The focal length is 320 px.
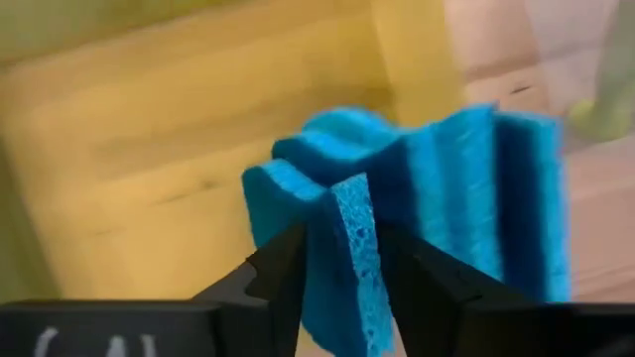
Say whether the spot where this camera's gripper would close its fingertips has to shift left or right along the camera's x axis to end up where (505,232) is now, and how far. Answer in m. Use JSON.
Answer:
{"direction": "right", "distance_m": 0.047}

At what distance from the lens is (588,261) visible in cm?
19.7

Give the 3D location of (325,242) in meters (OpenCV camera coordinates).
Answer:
(0.002, 0.018, 0.095)

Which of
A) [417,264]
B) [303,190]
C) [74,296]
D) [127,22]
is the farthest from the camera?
[74,296]

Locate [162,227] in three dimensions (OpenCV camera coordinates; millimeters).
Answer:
(-92, 27, 186)

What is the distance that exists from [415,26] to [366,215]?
0.137m

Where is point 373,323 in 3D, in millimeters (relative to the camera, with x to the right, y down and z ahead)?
(16, 42, 94)

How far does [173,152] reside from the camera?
18.2 centimetres

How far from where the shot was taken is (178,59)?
17.6cm

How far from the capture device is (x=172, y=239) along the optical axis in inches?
7.38

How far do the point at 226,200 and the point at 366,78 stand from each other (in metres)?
0.106

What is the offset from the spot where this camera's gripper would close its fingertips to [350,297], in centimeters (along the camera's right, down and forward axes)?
(-0.1, 1.5, -1.6)

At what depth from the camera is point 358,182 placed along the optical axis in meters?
0.091

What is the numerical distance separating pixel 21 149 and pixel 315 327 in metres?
0.191

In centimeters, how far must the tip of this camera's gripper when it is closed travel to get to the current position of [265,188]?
3.6

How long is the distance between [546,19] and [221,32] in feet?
0.601

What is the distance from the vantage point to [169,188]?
0.184m

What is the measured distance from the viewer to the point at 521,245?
9.6 centimetres

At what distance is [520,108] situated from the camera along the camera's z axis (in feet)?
0.610

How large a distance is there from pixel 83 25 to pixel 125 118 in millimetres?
49

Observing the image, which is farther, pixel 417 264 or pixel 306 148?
pixel 306 148

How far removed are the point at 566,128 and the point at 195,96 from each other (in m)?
0.215

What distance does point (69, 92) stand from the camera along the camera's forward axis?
0.176 metres

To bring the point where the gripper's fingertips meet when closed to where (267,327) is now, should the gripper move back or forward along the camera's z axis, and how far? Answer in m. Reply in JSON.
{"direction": "back", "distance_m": 0.054}

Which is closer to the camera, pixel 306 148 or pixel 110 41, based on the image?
pixel 306 148

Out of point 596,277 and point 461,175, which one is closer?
point 461,175

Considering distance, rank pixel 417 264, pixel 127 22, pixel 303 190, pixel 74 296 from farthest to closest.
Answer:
pixel 74 296 → pixel 127 22 → pixel 303 190 → pixel 417 264
